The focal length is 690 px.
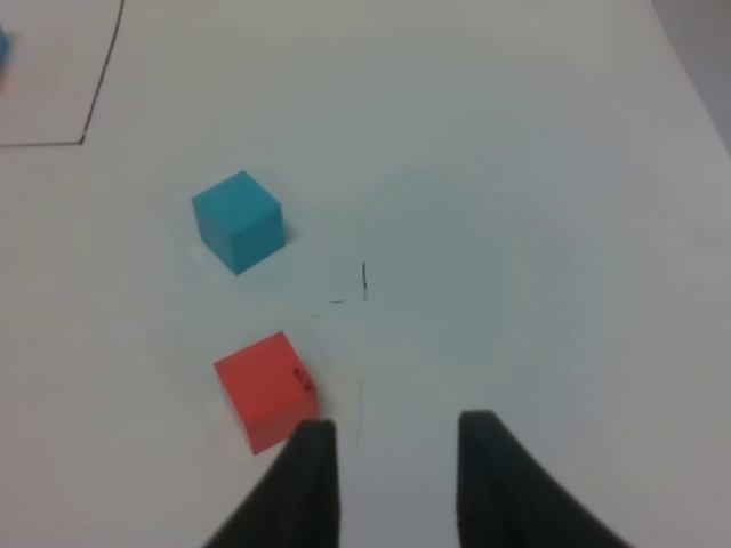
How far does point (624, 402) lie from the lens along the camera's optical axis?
0.401 meters

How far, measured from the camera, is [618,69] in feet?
1.964

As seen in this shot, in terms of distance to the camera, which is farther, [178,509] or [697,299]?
[697,299]

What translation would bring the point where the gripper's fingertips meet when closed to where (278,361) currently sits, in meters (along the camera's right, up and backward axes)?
(-0.049, -0.015, -0.244)

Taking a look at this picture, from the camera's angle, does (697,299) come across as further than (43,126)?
No

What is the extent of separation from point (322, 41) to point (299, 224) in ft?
0.692

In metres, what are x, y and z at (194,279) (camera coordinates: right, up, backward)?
(-0.109, -0.003, -0.440)

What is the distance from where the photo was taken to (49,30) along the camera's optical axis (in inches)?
23.31

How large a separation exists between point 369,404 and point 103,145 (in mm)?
282

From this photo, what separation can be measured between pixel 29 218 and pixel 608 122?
431 mm

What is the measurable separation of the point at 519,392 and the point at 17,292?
1.007 ft

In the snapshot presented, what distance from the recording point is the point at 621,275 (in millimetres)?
459

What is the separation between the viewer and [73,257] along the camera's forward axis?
447 mm

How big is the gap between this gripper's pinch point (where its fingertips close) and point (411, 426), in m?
0.272

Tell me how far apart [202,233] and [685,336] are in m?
0.309

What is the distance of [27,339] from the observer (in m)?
0.408

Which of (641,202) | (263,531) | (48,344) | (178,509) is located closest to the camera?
(263,531)

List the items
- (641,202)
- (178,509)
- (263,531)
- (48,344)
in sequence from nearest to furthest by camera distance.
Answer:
1. (263,531)
2. (178,509)
3. (48,344)
4. (641,202)

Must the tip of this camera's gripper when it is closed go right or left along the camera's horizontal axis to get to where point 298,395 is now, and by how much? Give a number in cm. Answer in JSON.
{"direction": "left", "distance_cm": 3.8}

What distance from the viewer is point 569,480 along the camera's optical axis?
37.1 cm

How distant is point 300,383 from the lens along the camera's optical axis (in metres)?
0.357

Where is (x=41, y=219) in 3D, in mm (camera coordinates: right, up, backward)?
(-216, 37, -465)

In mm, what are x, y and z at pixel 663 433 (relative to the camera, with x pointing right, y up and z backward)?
(164, -88, -390)

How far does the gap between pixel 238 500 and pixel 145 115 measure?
0.312m

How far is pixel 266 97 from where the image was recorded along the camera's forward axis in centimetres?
55.3

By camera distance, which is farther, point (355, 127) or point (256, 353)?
point (355, 127)

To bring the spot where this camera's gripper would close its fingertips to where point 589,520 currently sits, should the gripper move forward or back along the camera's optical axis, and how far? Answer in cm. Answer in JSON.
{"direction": "back", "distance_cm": 3.6}
